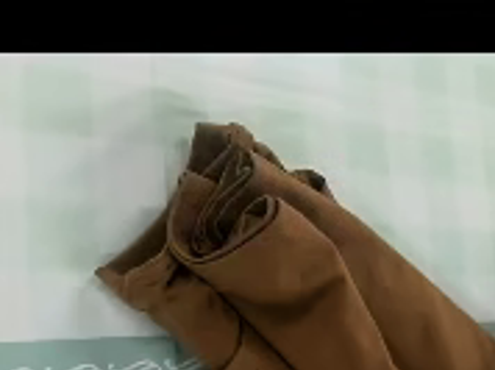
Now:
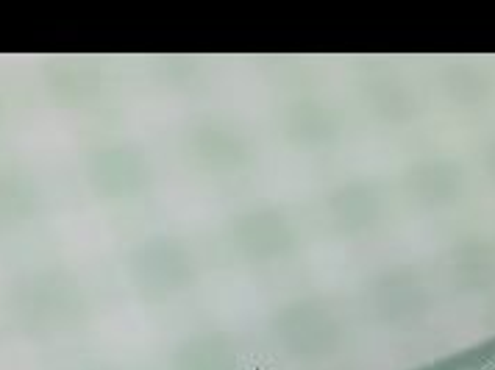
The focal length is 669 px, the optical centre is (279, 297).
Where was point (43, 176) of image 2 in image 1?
out of view
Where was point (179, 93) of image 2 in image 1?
out of view
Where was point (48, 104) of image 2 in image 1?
out of view
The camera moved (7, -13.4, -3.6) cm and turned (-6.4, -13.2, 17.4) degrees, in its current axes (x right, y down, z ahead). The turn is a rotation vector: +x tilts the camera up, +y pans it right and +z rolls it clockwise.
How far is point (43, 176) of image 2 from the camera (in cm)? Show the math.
Same point in image 1: out of view, so can't triangulate
Estimated depth ≈ 44.9 cm
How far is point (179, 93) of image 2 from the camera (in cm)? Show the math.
Same point in image 1: out of view, so can't triangulate
Estimated depth ≈ 48.7 cm
